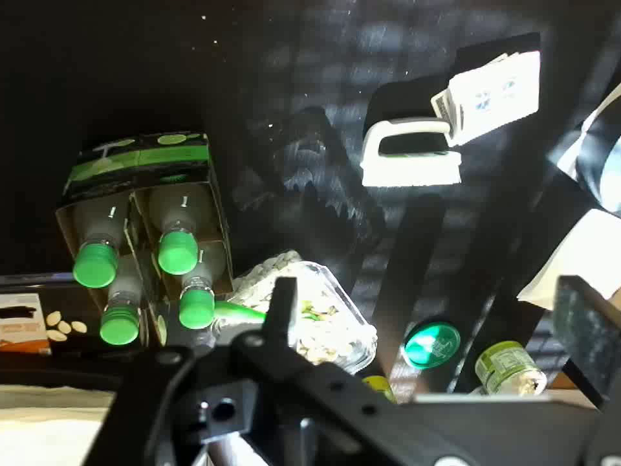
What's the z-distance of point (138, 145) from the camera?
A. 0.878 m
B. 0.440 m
B. 0.440 m

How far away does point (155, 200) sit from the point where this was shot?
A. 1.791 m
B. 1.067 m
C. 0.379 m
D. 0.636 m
C. 0.379 m

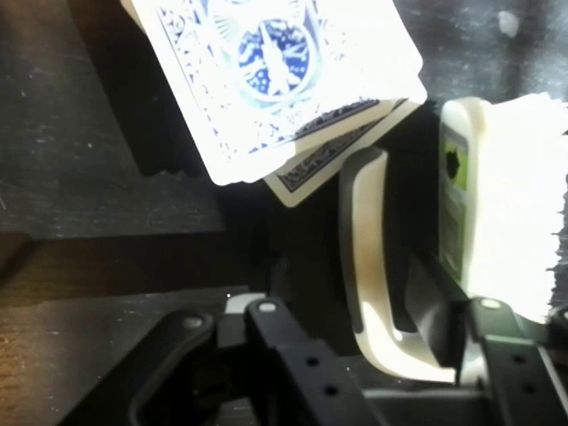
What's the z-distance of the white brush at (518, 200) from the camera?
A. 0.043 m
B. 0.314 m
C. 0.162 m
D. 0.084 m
C. 0.162 m

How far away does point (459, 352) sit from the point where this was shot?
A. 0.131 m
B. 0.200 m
A. 0.131 m

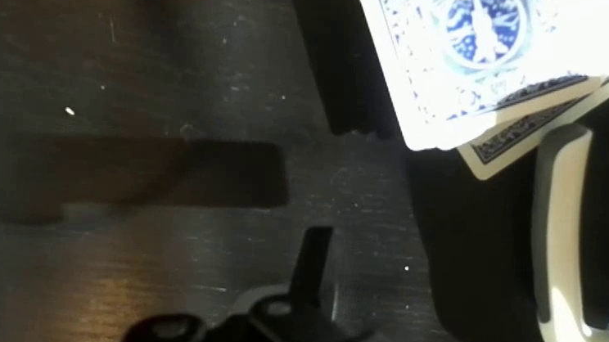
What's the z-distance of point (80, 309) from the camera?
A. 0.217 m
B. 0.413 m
A. 0.217 m

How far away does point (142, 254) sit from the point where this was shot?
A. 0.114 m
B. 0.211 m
B. 0.211 m

